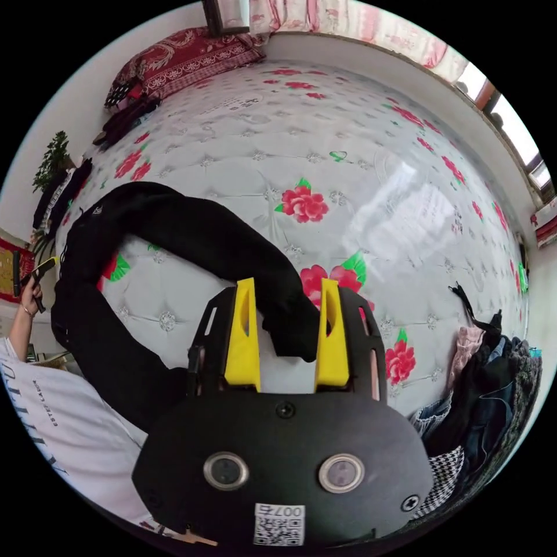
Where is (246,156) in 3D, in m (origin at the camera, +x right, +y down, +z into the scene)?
(-0.071, -0.293, 0.309)

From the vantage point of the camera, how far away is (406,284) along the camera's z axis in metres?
0.255

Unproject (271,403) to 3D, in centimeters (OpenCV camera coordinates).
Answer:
(-0.2, 3.9, 4.6)

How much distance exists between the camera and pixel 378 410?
4.0cm

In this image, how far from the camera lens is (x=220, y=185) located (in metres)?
0.295

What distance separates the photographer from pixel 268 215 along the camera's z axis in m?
0.279

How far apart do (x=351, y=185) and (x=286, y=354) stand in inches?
13.78

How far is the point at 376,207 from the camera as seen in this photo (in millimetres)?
281

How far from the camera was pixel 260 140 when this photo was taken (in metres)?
0.321

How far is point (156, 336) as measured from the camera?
0.800ft

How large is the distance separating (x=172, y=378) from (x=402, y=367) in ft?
1.370

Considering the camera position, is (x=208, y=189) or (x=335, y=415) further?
(x=208, y=189)

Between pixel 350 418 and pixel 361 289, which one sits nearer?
pixel 350 418

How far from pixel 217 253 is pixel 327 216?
20.4 centimetres

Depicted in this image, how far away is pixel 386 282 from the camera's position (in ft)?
0.840

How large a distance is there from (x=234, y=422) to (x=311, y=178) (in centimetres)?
37.3

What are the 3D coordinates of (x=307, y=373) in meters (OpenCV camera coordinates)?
(0.048, 0.141, 0.235)

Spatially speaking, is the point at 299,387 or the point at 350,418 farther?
the point at 299,387

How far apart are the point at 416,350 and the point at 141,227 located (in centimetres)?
61.7

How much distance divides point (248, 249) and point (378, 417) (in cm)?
24.5

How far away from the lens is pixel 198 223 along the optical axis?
26.0 centimetres
